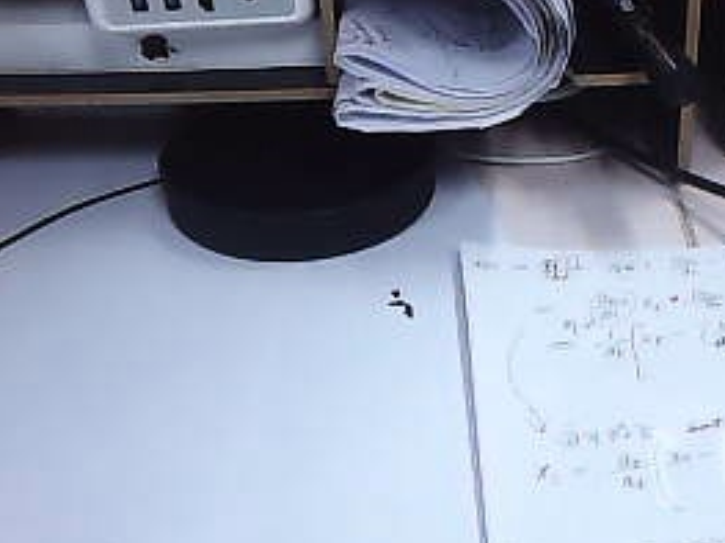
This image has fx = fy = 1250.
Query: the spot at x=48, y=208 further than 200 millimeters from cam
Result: yes
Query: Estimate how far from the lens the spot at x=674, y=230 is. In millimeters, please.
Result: about 434 millimeters
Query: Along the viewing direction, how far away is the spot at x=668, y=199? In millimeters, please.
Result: about 451 millimeters
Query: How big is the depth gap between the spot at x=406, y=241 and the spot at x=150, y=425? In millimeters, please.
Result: about 73 millimeters
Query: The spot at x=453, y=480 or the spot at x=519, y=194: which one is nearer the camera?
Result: the spot at x=453, y=480
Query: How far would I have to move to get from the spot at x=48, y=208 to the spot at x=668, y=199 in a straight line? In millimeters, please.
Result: about 228 millimeters
